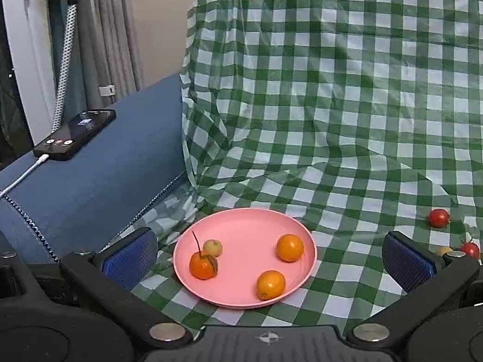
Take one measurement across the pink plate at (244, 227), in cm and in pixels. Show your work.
Physical span ≈ 19.7 cm
Edge pixels: (172, 258), (316, 258)
Span in the image = 316 - 172 = 144 px
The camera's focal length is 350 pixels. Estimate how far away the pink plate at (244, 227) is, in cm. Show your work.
Distance from the camera = focal length × physical span / span in the image = 350 × 19.7 / 144 = 47.9 cm
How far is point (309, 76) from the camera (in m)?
0.760
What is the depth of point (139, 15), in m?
1.112
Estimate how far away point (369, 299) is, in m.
0.394
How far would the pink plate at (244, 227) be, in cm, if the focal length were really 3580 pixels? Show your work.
Distance from the camera = focal length × physical span / span in the image = 3580 × 19.7 / 144 = 489.8 cm
